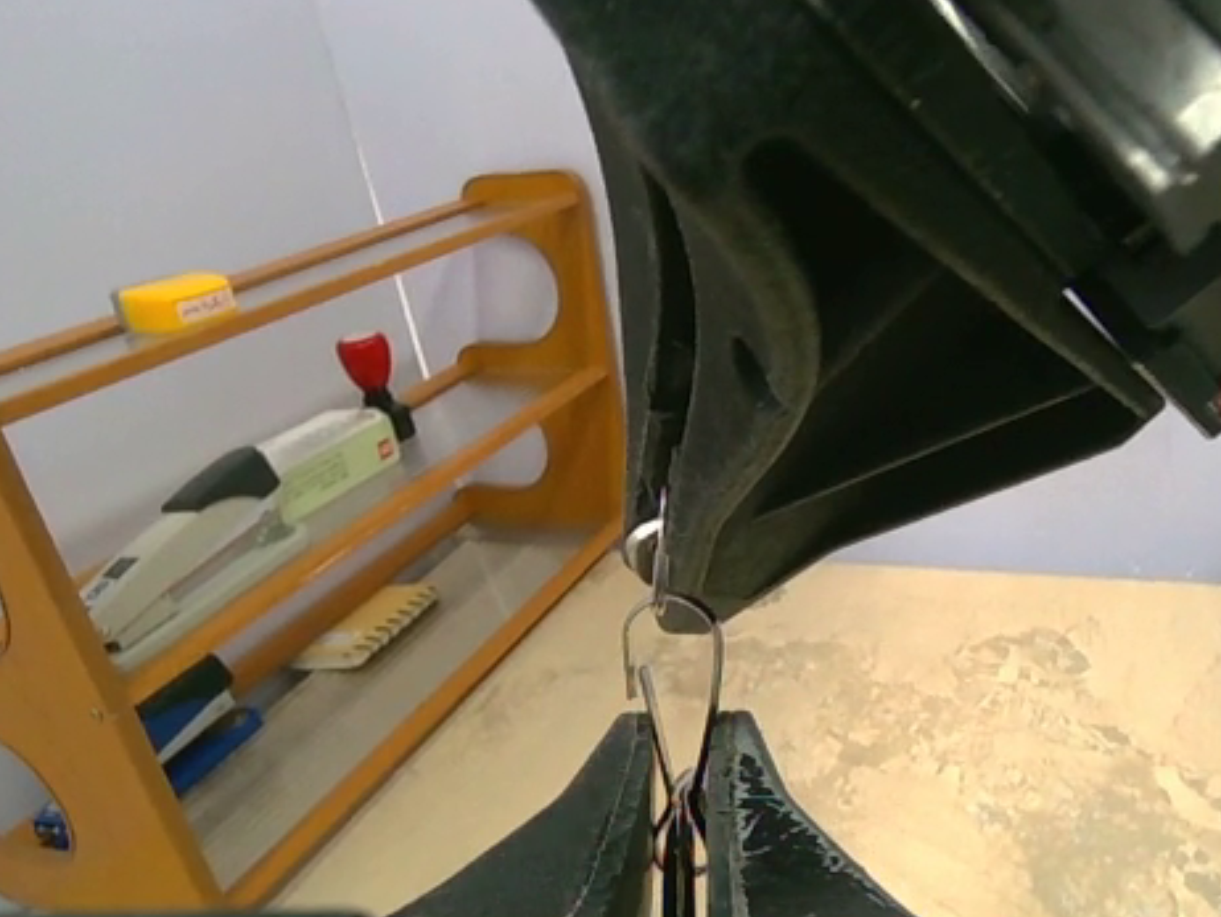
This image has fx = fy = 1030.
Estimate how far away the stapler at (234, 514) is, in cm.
54.0
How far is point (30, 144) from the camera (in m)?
0.593
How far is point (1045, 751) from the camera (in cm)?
57.4
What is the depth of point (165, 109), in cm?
66.9
